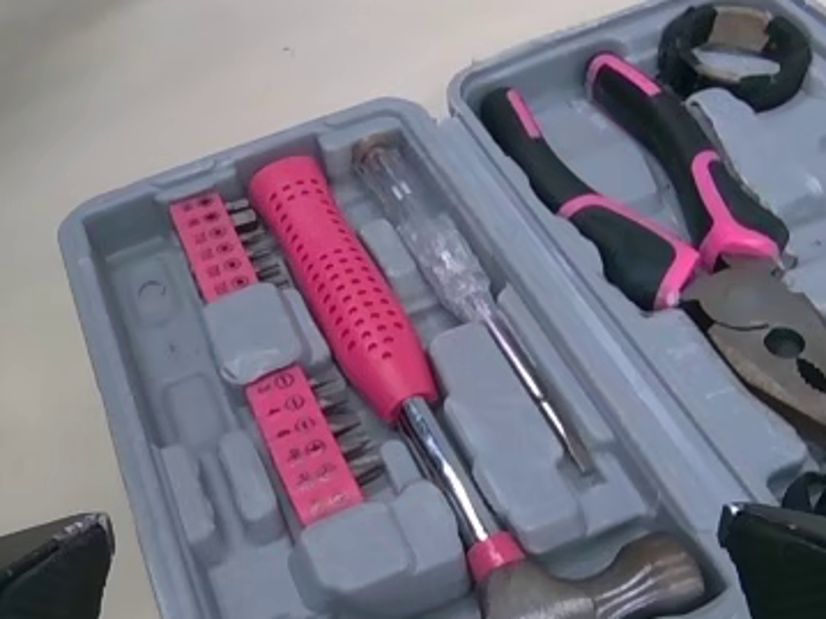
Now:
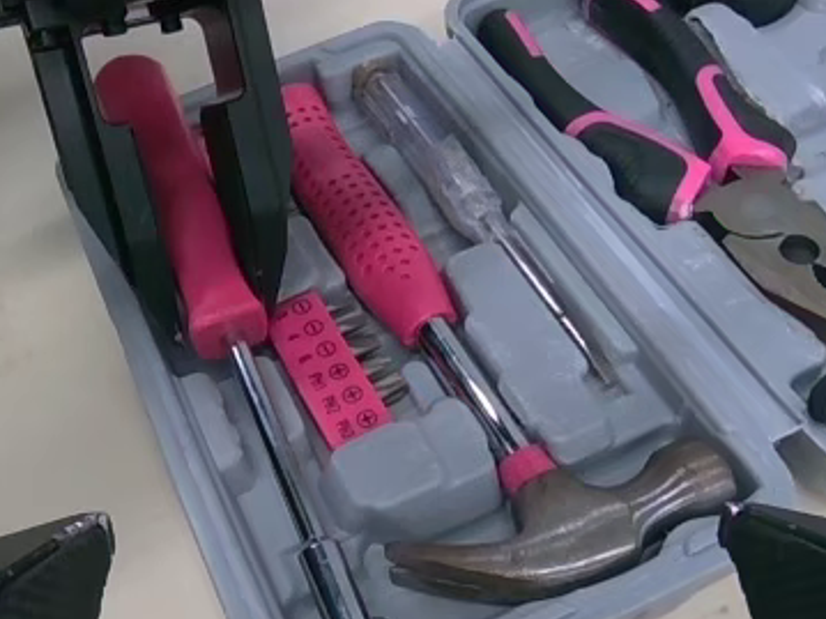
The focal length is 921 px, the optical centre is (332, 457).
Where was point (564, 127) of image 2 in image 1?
[557, 209]
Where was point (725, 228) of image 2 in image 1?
[711, 318]
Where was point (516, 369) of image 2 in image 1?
[491, 453]
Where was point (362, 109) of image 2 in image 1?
[360, 183]
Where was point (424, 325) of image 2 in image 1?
[404, 404]
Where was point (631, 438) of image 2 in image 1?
[603, 529]
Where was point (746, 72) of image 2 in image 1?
[743, 159]
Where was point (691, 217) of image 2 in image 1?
[678, 305]
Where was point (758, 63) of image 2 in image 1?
[754, 150]
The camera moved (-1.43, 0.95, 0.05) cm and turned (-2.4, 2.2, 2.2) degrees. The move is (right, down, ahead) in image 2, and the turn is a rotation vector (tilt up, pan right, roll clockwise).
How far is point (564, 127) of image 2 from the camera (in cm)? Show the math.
Same point in image 1: (557, 209)
Lens distortion: small
With the camera's turn undone = (557, 209) rotated by (2.4, -2.2, -2.2) degrees = (512, 162)
Shift in x = 512 - 564 = -52 px
Pixels from centre = 512 - 332 = 180 px
Depth = (focal length · move right - pixels from centre · move ahead) / shift = (921 · (-1.43) - 180 · 0.05) / (-52) = (-1317.03 - 9) / (-52) = -1326.03 / (-52) = 25.5 cm
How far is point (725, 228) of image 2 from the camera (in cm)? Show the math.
Same point in image 1: (711, 318)
Lens distortion: small
With the camera's turn undone = (711, 318) rotated by (2.4, -2.2, -2.2) degrees = (667, 267)
Shift in x = 667 - 725 = -58 px
Pixels from centre = 667 - 332 = 335 px
Depth = (focal length · move right - pixels from centre · move ahead) / shift = (921 · (-1.43) - 335 · 0.05) / (-58) = (-1317.03 - 16.75) / (-58) = -1333.78 / (-58) = 23.0 cm
